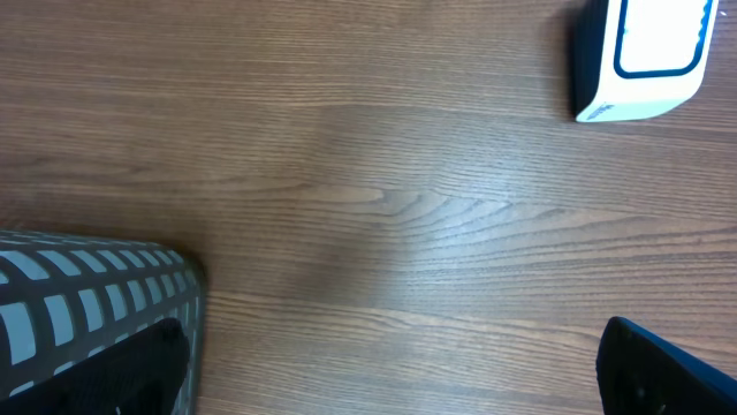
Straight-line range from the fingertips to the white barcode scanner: 36.0 centimetres.
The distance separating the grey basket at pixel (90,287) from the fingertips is 19.0 centimetres.
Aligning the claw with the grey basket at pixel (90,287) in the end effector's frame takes 15.4 centimetres left and 5.7 centimetres down.
